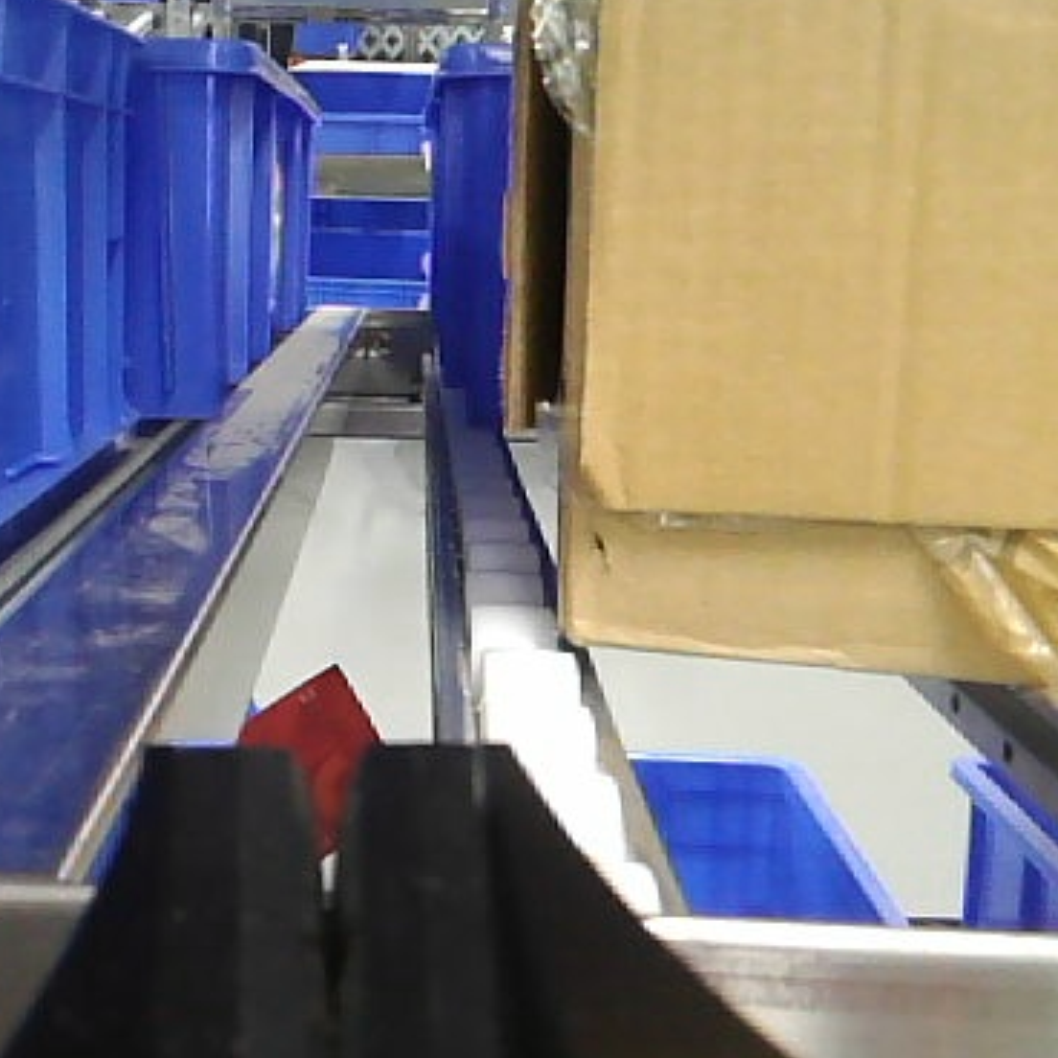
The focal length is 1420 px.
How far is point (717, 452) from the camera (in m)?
0.305
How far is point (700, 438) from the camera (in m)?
0.305
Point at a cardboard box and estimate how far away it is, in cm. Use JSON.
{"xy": [895, 214], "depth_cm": 29.3}
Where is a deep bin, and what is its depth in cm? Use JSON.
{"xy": [219, 119], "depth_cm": 64.8}
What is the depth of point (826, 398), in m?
0.301
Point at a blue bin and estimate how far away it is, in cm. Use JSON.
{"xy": [470, 113], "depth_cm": 64.6}
